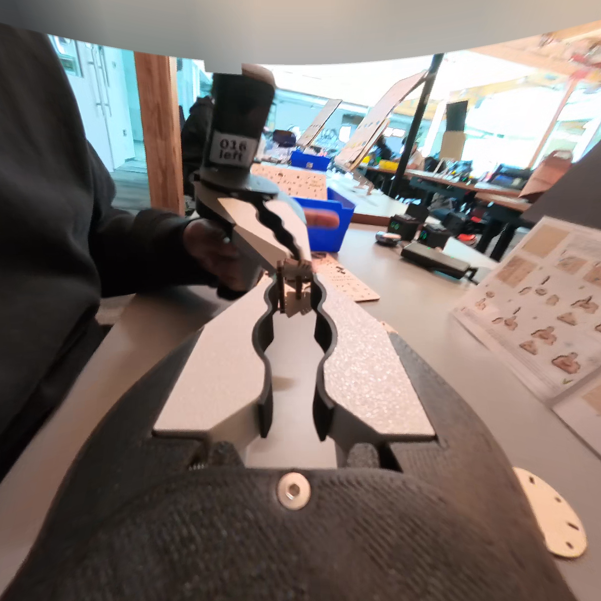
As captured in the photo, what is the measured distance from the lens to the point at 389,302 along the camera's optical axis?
16.78 inches

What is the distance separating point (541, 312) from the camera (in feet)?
1.06

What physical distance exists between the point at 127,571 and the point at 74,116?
1.128 ft

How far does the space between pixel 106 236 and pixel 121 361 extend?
0.18 metres

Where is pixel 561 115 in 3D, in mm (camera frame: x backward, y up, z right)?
(-4927, 3231, 4547)

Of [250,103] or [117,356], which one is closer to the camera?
[250,103]

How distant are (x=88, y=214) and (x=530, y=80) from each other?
7.24m

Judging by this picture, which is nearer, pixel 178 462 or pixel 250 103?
pixel 178 462

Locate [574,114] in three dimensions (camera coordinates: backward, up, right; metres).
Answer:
(-4.905, 3.225, 4.759)

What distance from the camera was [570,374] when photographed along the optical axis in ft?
0.91

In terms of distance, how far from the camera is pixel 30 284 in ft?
0.67

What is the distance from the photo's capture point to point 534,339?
1.043ft

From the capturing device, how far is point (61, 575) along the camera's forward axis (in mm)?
40

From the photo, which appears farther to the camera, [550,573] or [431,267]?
[431,267]

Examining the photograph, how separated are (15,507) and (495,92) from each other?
726.8 cm

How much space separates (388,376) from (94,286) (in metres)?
0.31

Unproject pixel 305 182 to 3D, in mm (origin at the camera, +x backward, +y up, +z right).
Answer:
(-673, 287, 11)

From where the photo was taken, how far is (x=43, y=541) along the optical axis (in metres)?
0.05

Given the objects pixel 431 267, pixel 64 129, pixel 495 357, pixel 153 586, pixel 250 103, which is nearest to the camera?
pixel 153 586

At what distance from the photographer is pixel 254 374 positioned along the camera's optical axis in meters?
0.08

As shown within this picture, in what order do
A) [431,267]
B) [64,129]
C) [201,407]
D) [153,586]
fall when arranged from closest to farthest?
1. [153,586]
2. [201,407]
3. [64,129]
4. [431,267]

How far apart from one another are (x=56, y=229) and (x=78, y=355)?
0.355ft

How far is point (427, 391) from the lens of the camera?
0.242 ft
